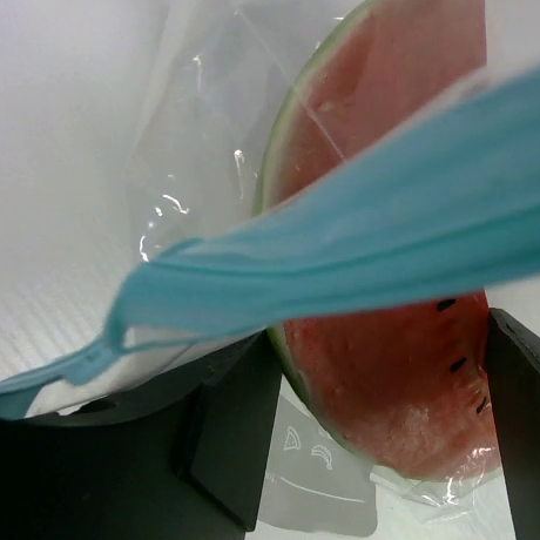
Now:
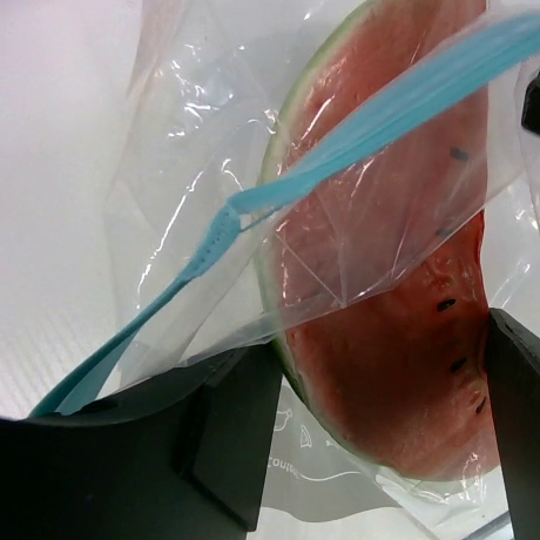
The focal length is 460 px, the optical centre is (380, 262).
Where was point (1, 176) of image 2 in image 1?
out of view
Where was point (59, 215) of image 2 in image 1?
out of view
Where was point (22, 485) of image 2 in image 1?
on the gripper
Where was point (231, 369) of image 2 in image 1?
on the gripper
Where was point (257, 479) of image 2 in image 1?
on the gripper
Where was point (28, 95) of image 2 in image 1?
out of view
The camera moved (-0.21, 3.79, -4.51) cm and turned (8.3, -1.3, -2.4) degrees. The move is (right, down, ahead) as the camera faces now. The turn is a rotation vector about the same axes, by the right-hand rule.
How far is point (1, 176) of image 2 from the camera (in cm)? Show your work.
In image 1: out of view, so can't triangulate
Estimated depth ≈ 19.5 cm
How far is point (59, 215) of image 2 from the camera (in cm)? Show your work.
In image 1: out of view, so can't triangulate
Estimated depth ≈ 19.9 cm
